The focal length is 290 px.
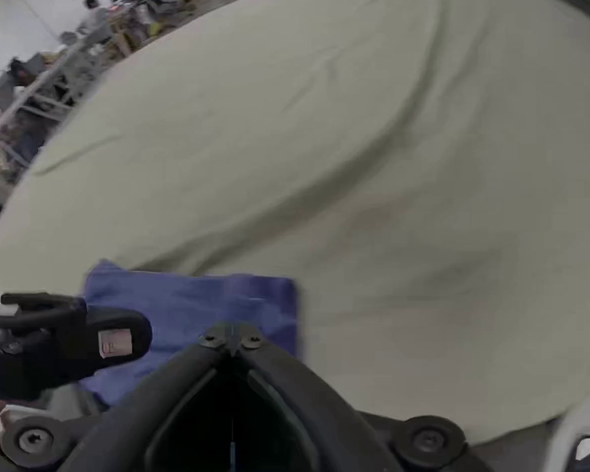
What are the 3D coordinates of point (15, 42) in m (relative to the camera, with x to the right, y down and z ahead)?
(-8.147, -5.733, 4.176)

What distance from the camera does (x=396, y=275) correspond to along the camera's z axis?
23.9 cm

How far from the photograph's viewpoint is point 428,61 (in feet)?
1.175

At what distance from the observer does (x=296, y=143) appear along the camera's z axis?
1.162ft

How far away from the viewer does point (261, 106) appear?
16.75 inches

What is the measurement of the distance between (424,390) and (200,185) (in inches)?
13.73

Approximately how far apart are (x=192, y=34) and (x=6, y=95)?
2.086 metres

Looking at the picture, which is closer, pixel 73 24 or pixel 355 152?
pixel 355 152

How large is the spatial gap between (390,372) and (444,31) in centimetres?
53.0

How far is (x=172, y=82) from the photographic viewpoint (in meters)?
0.632

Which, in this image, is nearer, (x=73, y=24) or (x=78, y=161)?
(x=78, y=161)

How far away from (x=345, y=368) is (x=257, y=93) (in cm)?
43.6

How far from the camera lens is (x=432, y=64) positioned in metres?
0.354

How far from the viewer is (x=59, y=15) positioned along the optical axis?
410.2 centimetres

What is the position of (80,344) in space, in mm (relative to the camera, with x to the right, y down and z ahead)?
(-130, 75, 138)

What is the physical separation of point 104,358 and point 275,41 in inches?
26.35

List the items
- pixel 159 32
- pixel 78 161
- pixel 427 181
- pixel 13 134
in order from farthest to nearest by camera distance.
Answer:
pixel 159 32 > pixel 13 134 > pixel 78 161 > pixel 427 181

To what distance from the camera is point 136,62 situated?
0.972 m

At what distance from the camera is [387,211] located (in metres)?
0.270

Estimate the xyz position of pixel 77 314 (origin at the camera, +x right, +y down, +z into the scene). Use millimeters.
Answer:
(-132, 55, 139)

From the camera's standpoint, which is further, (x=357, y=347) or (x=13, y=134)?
(x=13, y=134)

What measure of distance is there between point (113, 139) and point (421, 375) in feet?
2.446

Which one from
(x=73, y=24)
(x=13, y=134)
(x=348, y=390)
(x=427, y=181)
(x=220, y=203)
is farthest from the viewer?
(x=73, y=24)
